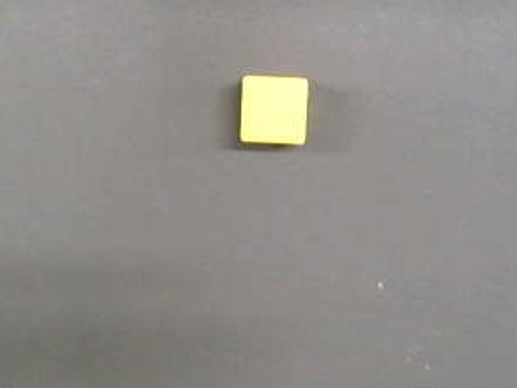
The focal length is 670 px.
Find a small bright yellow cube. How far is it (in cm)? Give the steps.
Location: (274, 99)
Opposite edges: (272, 144), (276, 77)
Size in the image = √((276 − 272)² + (144 − 77)²) = 67 px
True size ≈ 5.1 cm
Distance = focal length × true size ÷ size in the image = 670 × 5.1 ÷ 67 = 51.0 cm
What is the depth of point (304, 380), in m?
0.595
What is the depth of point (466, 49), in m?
0.550
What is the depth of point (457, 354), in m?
0.587
